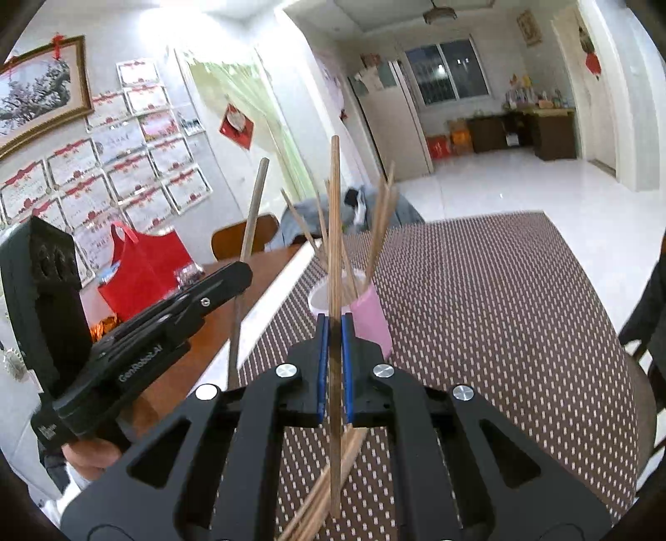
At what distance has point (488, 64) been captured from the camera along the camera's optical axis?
2721mm

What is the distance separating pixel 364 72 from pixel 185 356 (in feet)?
11.983

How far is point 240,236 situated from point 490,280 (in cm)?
97.3

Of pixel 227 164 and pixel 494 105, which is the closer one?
pixel 227 164

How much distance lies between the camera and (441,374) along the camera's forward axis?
265 mm

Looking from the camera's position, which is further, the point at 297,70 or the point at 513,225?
the point at 297,70

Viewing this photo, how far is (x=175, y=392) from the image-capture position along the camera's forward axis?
1.222 feet

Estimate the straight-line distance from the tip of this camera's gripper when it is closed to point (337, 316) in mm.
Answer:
9

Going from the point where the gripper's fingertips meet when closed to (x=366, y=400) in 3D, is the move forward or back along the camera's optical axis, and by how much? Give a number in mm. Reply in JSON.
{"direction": "back", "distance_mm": 57}

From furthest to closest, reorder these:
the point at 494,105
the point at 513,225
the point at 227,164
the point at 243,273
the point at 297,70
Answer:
the point at 494,105 → the point at 297,70 → the point at 227,164 → the point at 513,225 → the point at 243,273

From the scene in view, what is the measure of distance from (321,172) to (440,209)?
1.181 meters

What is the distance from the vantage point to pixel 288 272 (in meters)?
0.635

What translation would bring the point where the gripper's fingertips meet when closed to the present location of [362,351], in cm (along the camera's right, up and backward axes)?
(1.1, 0.0, 3.4)

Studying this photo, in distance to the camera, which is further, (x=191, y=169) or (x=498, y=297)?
(x=191, y=169)

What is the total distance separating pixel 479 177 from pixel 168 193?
3069mm

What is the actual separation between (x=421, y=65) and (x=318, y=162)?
301.6 cm

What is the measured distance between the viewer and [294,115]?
2052 mm

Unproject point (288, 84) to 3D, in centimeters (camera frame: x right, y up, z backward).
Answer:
(-37.7, 153.2, -189.9)

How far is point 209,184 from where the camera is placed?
132.7cm

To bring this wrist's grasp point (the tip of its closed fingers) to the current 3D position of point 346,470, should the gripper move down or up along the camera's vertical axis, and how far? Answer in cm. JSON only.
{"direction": "down", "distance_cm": 18.4}

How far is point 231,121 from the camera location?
5.358ft

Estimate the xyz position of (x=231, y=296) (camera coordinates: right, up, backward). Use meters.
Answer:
(-0.061, -0.024, -0.149)

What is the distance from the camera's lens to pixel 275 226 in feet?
3.167

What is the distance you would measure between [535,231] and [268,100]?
2.204 meters

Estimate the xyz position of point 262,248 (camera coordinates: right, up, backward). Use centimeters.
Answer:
(-27.3, 3.5, -100.1)

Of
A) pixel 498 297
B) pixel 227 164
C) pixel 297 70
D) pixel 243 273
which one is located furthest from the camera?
pixel 297 70

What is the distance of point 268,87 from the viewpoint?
1.892 meters
